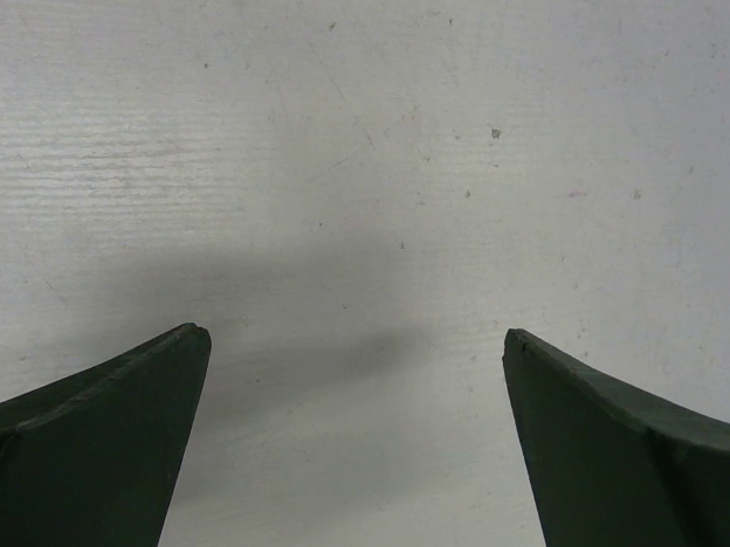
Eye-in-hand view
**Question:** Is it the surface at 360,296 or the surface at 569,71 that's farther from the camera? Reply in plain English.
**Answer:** Between the surface at 360,296 and the surface at 569,71, the greater distance from the camera belongs to the surface at 569,71.

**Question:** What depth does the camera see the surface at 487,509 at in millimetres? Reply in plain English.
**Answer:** The surface at 487,509 sits 242 mm from the camera.

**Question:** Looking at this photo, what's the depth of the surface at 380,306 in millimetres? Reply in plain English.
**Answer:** From the lens, the surface at 380,306 is about 215 mm away.

